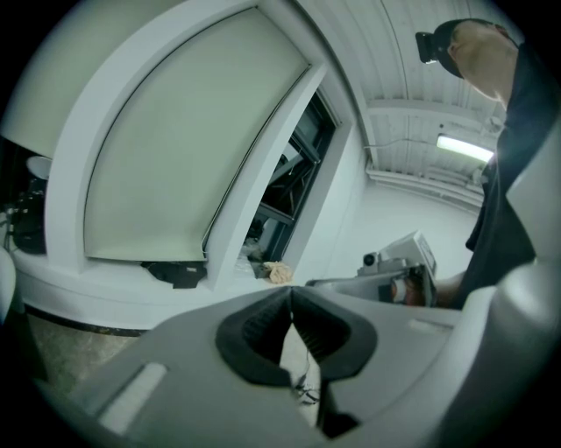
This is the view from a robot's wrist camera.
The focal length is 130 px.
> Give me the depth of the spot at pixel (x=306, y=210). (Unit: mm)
About 1399 millimeters.
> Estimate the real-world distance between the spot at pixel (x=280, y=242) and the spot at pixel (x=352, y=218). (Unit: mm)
I get 1478 millimeters.
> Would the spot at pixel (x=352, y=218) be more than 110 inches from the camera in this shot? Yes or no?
No.
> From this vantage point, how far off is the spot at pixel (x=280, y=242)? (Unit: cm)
The camera is 148.3 centimeters from the spot at pixel (x=280, y=242).
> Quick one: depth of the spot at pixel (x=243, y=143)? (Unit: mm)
Its depth is about 739 millimeters.
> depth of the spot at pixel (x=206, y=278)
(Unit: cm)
78.1 centimeters or so.
